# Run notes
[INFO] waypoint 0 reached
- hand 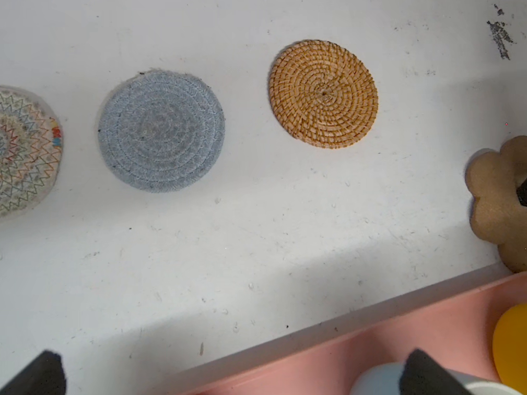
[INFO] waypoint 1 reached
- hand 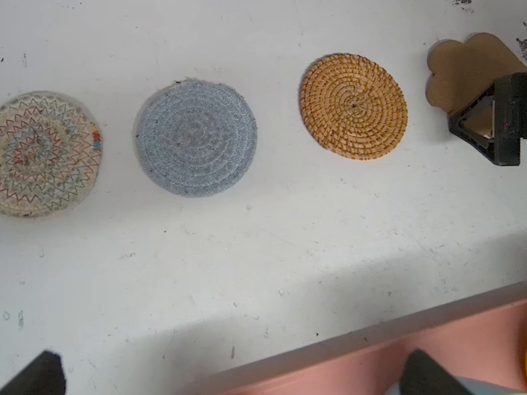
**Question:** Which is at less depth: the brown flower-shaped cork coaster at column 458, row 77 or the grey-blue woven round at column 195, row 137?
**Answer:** The grey-blue woven round.

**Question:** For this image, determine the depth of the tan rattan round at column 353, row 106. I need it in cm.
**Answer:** 34.2 cm.

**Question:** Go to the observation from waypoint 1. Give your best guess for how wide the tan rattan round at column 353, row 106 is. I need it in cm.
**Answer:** 11.0 cm.

